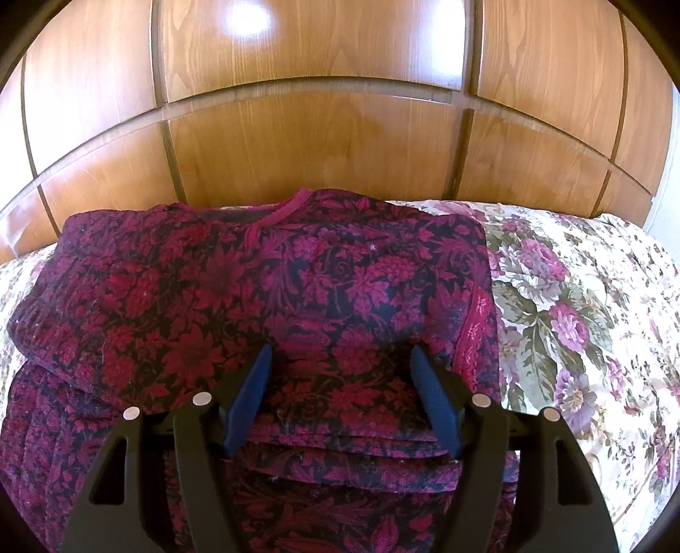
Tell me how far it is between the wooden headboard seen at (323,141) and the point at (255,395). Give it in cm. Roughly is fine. 30
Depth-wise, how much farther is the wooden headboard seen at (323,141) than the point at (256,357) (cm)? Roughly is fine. 19
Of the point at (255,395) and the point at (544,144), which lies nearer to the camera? point at (255,395)
